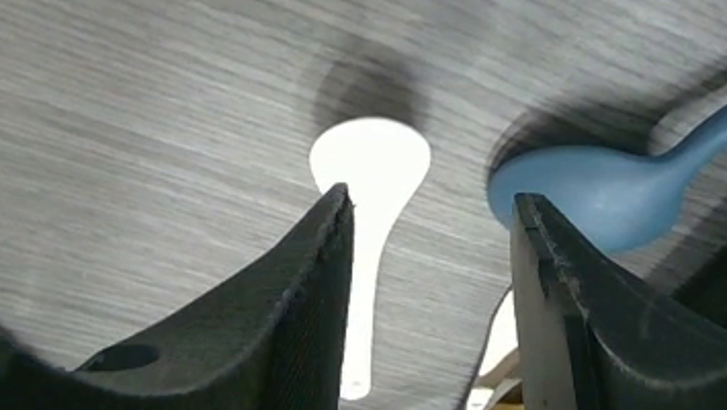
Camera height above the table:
5.1 in
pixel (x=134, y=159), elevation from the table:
0.0 in
